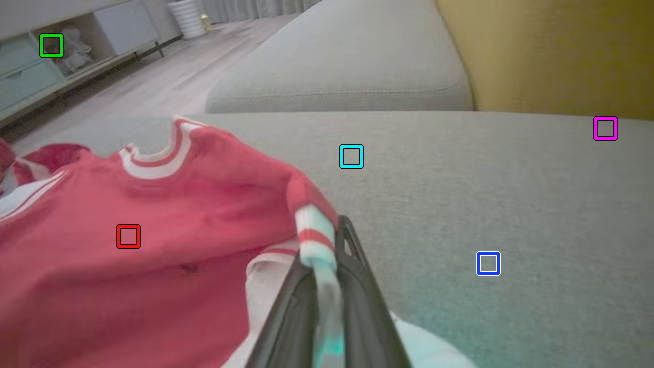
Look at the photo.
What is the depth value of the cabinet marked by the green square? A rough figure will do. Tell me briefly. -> 174 cm, roughly.
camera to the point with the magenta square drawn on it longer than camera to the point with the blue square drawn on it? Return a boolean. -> true
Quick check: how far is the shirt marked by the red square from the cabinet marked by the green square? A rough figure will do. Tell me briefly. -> Roughly 278 cm in a straight line.
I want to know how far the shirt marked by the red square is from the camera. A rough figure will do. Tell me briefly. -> Close to 16 cm.
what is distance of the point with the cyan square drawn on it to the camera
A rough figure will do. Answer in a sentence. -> I'd say 23 cm.
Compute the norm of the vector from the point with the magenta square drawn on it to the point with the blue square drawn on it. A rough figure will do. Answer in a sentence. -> The distance is about 24 cm.
